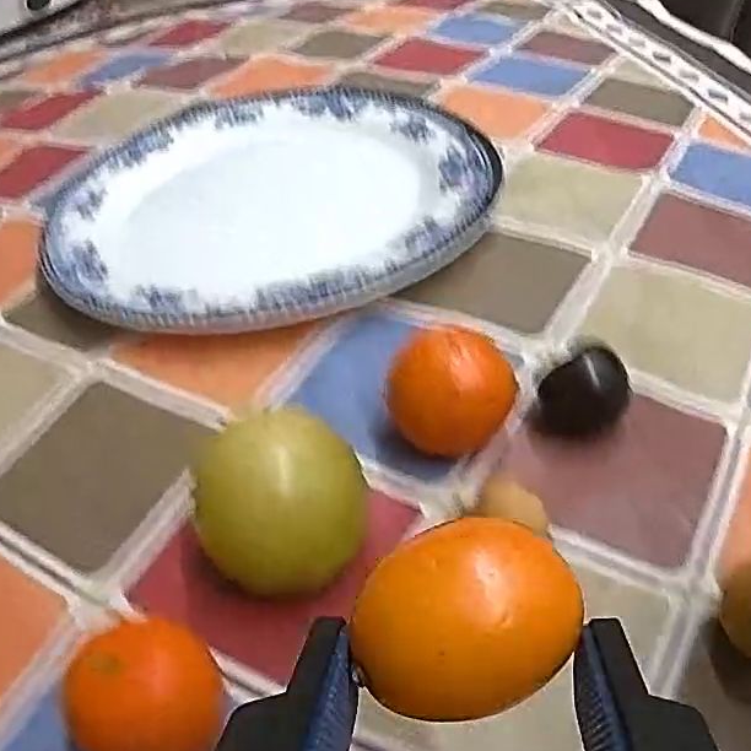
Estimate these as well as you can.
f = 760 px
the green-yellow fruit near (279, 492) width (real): 4.4 cm
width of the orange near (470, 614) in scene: 3.6 cm
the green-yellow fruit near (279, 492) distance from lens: 17.9 cm
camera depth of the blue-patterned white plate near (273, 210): 32.7 cm
